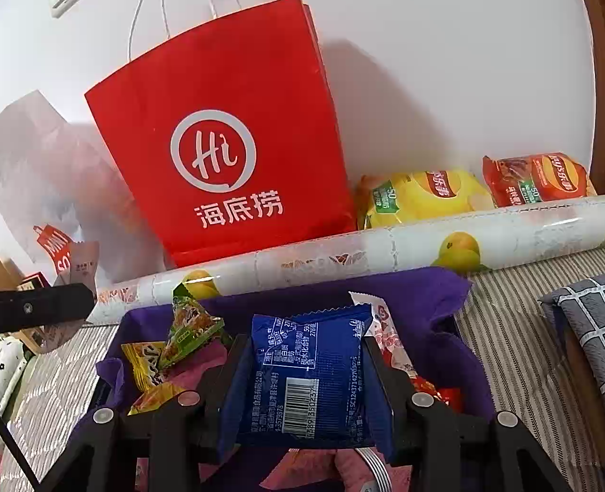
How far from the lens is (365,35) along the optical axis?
0.28 meters

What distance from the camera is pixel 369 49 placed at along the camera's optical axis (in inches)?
11.58

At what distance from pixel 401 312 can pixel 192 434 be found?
19.0cm

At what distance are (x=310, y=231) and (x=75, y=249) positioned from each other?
0.22m

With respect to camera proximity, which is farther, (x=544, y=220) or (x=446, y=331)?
(x=544, y=220)

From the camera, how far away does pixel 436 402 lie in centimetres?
7.0

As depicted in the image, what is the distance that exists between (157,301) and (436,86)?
42.2cm

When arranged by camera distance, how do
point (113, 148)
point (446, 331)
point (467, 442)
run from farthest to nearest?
1. point (113, 148)
2. point (446, 331)
3. point (467, 442)

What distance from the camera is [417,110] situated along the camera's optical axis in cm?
33.4

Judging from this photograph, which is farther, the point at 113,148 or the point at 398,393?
the point at 113,148

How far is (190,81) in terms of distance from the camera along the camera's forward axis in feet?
0.69

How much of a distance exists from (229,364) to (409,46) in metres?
0.38

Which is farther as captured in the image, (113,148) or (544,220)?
(113,148)

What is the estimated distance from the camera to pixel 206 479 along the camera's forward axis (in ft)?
0.52

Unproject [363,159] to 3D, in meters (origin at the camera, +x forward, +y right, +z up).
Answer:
(0.379, 0.082, 0.117)

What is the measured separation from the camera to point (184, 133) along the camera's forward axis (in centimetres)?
24.0

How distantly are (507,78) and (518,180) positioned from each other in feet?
0.49

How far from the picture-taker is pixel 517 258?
233 mm

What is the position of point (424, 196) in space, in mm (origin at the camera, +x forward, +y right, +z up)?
(306, 135, 57)

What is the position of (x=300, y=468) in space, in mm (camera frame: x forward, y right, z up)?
(120, -1, -115)

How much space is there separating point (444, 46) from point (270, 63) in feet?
0.79

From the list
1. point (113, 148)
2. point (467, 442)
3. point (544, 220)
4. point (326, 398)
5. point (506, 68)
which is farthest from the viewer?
point (506, 68)

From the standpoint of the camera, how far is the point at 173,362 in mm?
194
